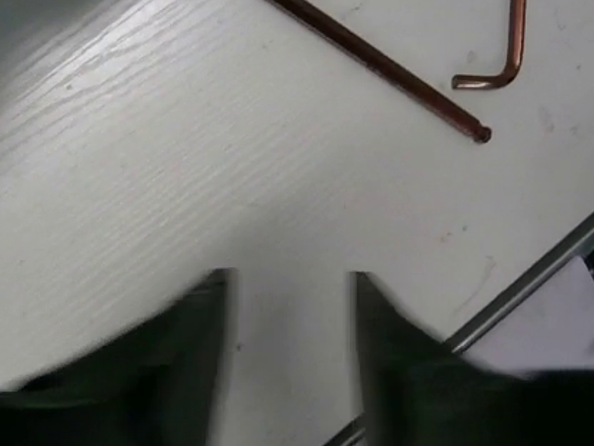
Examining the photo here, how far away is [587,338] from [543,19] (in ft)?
0.548

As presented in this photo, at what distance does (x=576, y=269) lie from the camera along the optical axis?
28.7 centimetres

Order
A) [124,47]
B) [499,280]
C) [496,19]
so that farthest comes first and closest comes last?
[499,280]
[496,19]
[124,47]

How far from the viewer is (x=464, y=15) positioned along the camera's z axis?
25.5cm

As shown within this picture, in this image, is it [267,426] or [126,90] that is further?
[267,426]

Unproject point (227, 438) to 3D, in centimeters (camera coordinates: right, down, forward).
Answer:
(-3.2, 9.9, 25.8)

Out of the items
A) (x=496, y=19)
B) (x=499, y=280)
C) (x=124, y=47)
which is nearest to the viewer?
(x=124, y=47)

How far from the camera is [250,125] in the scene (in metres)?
0.239

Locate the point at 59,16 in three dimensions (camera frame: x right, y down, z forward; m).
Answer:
(-0.091, -0.079, 0.214)

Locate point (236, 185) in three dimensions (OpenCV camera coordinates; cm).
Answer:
(-2.6, -1.6, 24.1)

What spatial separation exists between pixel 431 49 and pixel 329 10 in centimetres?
5.1

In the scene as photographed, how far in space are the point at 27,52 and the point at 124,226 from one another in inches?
2.99

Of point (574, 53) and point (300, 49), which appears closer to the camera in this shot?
point (300, 49)

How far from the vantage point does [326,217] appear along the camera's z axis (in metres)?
0.253

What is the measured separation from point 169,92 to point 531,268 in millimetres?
198

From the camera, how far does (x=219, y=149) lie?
237 millimetres

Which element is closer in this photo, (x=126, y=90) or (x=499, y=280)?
(x=126, y=90)

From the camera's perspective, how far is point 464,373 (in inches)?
3.18

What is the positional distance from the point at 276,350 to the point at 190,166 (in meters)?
0.092

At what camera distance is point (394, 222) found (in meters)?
0.262

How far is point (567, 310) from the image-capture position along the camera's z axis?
0.290m

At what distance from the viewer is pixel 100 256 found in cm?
23.2

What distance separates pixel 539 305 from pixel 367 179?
0.115 metres
